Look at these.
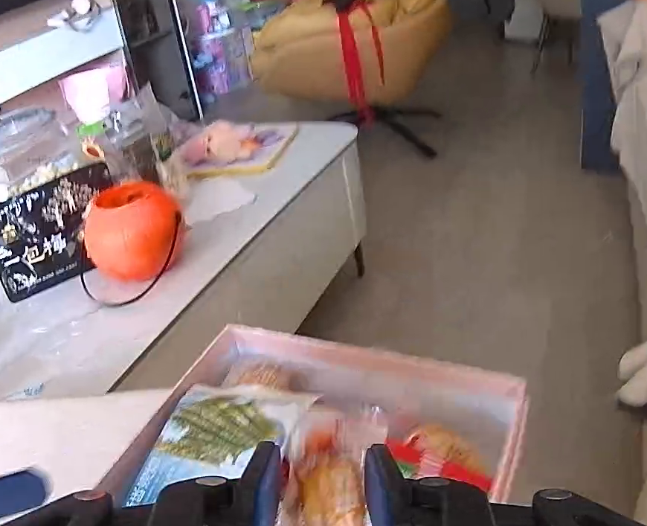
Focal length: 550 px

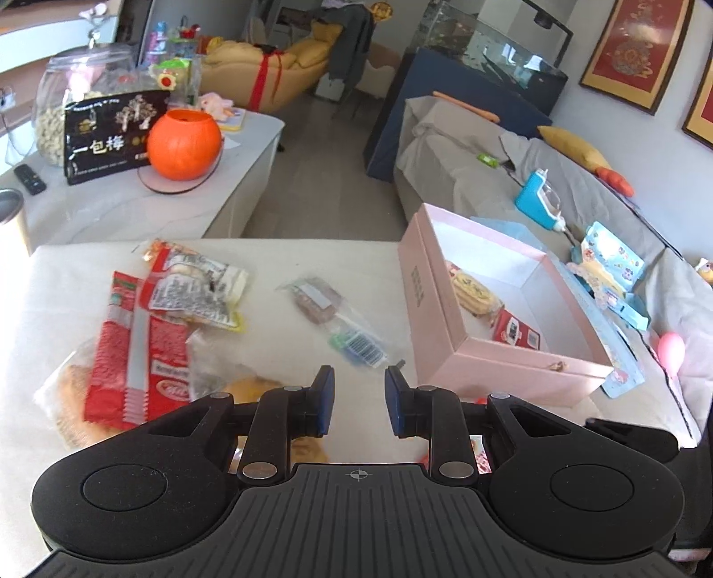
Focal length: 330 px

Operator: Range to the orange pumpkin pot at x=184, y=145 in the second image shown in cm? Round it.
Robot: That's 49 cm.
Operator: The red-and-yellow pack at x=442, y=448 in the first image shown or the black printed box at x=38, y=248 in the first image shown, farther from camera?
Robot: the black printed box
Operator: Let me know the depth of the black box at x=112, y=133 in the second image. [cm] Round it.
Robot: About 46 cm from the camera.
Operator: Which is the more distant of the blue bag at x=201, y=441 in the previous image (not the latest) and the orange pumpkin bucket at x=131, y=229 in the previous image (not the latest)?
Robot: The orange pumpkin bucket is more distant.
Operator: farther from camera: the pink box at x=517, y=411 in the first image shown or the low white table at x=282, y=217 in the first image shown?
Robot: It's the low white table.
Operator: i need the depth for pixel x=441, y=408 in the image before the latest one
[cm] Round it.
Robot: Estimated at 30 cm.
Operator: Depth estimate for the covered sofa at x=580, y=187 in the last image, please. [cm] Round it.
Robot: Roughly 122 cm from the viewpoint.
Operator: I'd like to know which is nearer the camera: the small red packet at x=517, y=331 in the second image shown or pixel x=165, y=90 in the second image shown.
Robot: Looks like the small red packet at x=517, y=331 in the second image shown.
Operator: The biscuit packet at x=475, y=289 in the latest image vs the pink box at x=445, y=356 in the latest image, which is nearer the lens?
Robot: The pink box, by the look of it.
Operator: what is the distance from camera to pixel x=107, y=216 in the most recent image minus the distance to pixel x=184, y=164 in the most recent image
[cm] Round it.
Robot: -9 cm, approximately.
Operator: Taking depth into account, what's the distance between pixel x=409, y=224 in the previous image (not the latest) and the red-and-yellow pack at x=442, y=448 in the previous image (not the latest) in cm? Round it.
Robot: They're about 139 cm apart.
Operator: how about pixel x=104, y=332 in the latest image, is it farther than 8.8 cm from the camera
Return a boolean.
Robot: True
